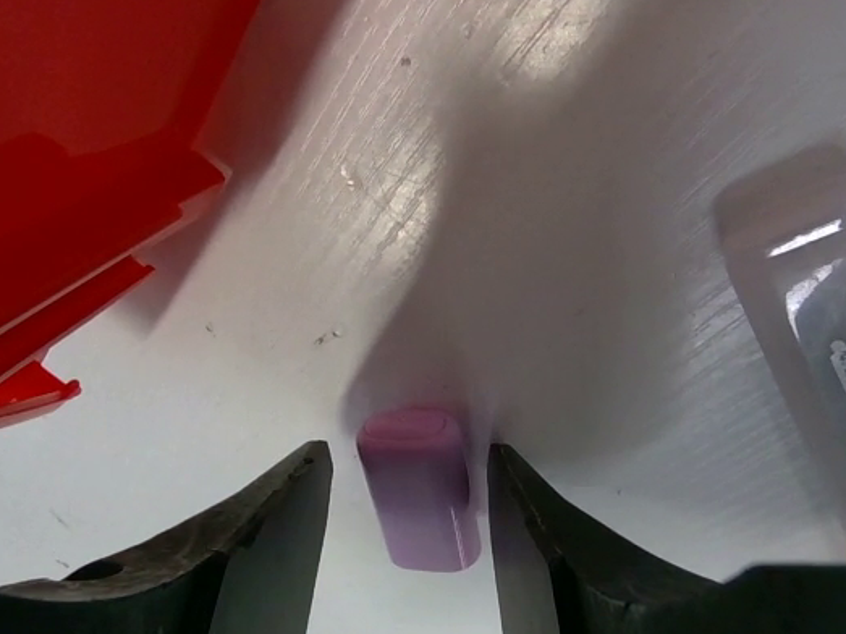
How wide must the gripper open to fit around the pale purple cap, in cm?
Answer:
Probably around 2.3 centimeters.
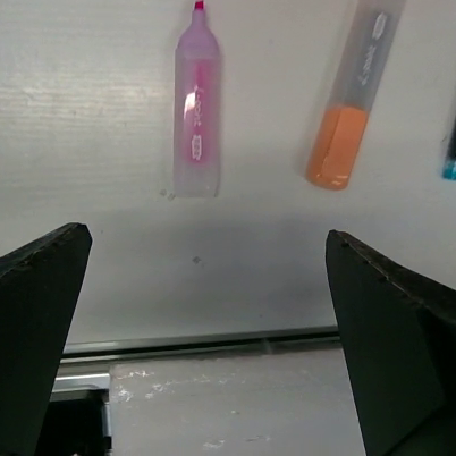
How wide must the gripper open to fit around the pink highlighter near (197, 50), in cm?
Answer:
Probably around 2.4 centimeters.
